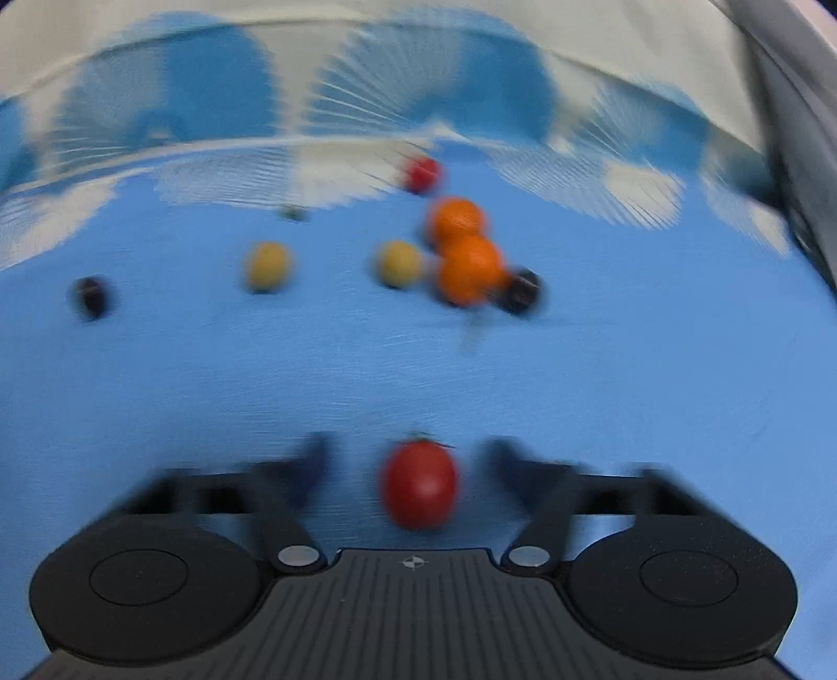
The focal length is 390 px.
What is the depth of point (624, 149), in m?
0.400
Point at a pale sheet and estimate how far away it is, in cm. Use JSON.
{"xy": [365, 47], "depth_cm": 29.1}
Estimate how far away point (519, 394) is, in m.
0.180
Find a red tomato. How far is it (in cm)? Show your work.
Pixel: (418, 483)
Edges: (381, 484), (459, 484)
Apparent span = 459 − 381 = 78 px
Actual span ≈ 2.8 cm
Distance from the camera = focal length × actual span / apparent span = 390 × 2.8 / 78 = 14.0 cm
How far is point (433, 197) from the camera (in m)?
0.285
